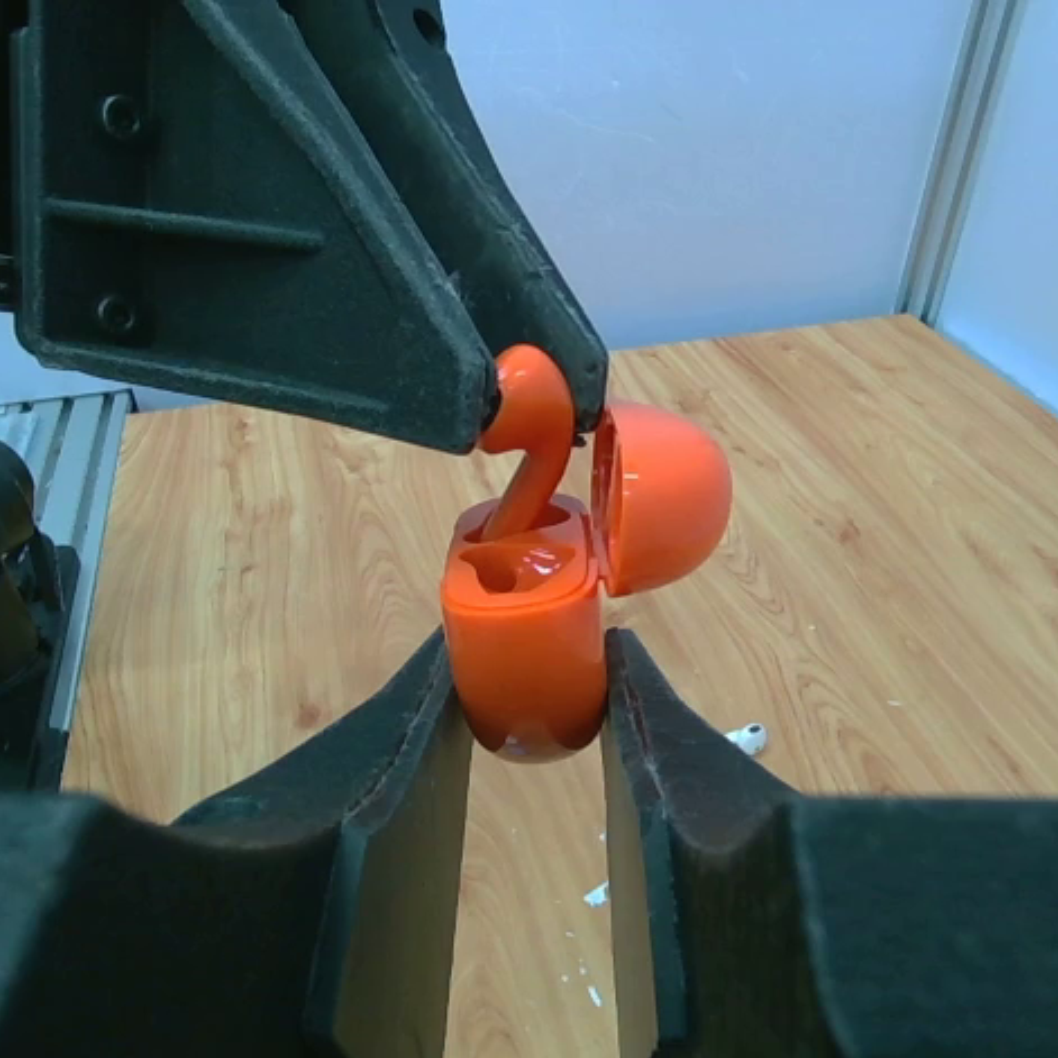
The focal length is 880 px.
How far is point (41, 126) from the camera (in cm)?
12.6
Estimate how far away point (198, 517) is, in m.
0.57
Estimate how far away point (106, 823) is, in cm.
3.7
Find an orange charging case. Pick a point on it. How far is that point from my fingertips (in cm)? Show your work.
Where the fingertips would meet: pixel (539, 648), depth ≈ 14.9 cm
Orange charging case: pixel (531, 560), depth ≈ 11.8 cm
Forward = object depth − fingertip depth = 11.8 − 14.9 = -3.1 cm
Right of the fingertips ≈ 0.0 cm
Down from the fingertips ≈ -1.6 cm
Straight-line distance = √(forward² + right² + down²) = √((-3.1)² + 0.0² + (-1.6)²) = 3.5 cm
